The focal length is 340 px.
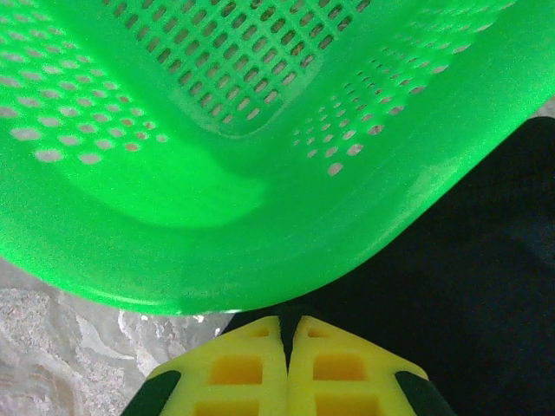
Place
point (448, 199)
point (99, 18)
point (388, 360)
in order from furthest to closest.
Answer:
point (448, 199)
point (99, 18)
point (388, 360)

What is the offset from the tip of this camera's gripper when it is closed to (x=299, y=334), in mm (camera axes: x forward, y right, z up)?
(-15, 3, 6)

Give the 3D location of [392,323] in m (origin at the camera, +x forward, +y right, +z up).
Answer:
(0.186, 0.061, -0.063)

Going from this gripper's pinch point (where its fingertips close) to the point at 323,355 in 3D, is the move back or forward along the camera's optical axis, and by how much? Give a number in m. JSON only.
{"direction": "back", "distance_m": 0.022}

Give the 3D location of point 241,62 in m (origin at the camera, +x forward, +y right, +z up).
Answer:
(0.155, -0.018, 0.067)

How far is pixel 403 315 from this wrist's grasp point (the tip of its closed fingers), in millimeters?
117

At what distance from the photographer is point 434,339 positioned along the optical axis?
7.39 inches

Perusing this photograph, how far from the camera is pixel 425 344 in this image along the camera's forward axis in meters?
0.187

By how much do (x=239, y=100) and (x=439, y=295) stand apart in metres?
0.148

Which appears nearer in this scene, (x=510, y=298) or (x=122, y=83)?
(x=122, y=83)

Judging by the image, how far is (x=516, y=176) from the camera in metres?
0.172

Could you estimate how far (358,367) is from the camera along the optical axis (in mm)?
69

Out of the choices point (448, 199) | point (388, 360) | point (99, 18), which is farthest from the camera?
point (448, 199)

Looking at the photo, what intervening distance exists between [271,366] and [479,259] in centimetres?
16.2

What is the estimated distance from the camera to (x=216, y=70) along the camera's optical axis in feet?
0.509

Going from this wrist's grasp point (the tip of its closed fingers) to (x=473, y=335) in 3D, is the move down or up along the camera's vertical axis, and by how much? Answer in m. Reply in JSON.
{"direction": "down", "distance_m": 0.037}

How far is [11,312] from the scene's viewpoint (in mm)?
179

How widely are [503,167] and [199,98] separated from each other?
0.505ft

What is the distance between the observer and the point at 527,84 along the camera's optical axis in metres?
0.070

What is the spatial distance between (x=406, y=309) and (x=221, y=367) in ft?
0.471

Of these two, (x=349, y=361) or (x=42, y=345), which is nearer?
(x=349, y=361)

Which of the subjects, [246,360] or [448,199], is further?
[448,199]

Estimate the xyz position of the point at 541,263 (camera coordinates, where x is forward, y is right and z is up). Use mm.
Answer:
(178, 138, -29)

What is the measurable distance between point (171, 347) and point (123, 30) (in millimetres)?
158

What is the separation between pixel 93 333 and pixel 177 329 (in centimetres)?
4.6

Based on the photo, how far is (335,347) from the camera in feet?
0.237

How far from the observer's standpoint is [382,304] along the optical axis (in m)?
0.187
